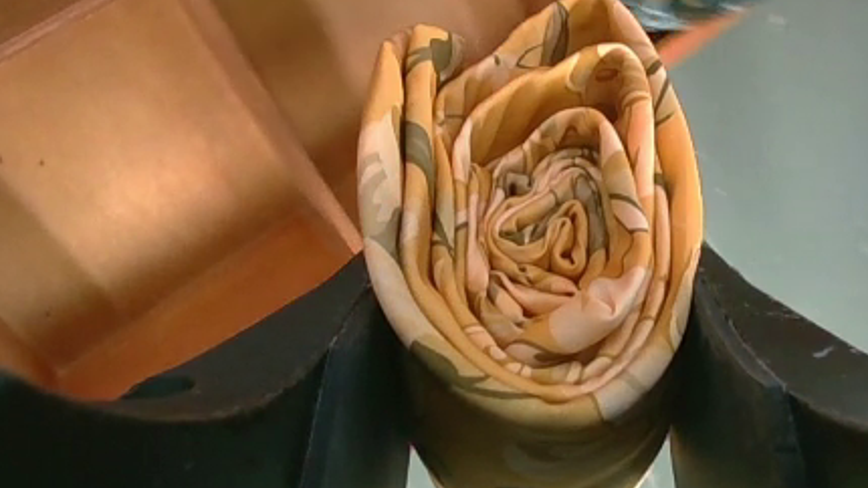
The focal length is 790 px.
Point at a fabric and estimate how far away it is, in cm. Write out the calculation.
Position in the image: (531, 210)
Edge pixels: (382, 306), (700, 240)
Size in the image = √((700 - 382)² + (306 - 240)²) = 325 px
Physical size ≈ 4.4 cm
Distance = focal length × physical size / size in the image = 790 × 4.4 / 325 = 10.7 cm
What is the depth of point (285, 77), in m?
0.220
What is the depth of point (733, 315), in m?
0.097
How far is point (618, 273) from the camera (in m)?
0.105
